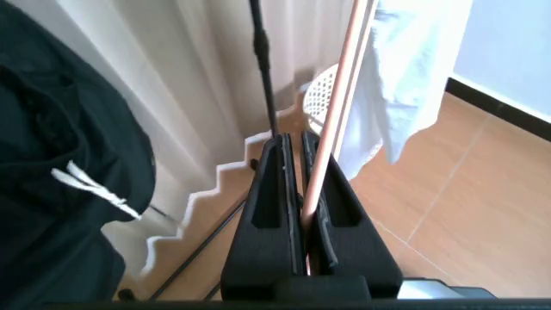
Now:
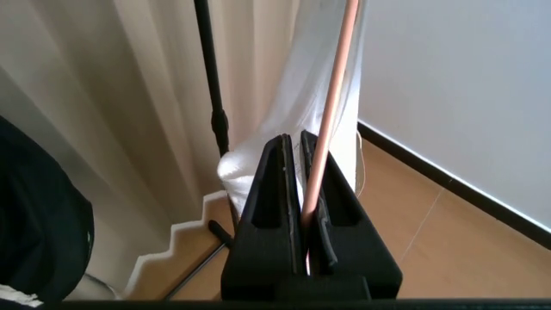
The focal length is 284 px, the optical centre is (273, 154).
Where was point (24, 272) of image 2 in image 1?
[112, 183]
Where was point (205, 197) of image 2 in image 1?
[246, 140]
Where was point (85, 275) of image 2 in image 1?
[151, 205]
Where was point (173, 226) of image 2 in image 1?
[218, 167]
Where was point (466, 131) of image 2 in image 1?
[523, 47]
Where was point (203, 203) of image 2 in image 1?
[245, 145]
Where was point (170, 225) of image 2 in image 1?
[216, 165]
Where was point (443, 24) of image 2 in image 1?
out of view
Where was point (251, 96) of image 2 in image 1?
[284, 29]
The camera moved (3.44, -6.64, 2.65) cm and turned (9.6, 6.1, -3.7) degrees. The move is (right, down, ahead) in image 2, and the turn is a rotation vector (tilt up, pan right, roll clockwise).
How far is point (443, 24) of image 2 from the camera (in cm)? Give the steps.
Match in image 1: out of view, so can't triangulate
Estimated depth ≈ 111.2 cm
